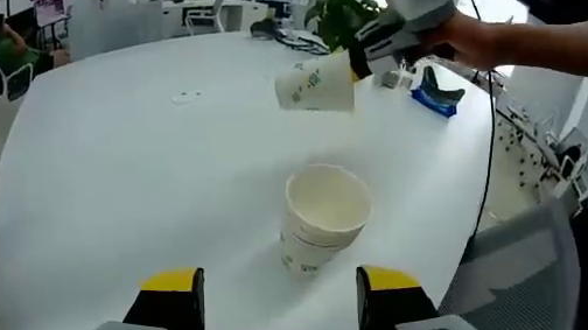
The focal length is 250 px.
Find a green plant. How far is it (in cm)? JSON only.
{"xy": [343, 15], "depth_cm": 67.5}
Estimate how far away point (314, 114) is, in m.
0.53
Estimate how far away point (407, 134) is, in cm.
53.0
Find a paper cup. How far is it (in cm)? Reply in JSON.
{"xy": [316, 84], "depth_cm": 25.0}
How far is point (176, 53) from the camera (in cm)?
76.8
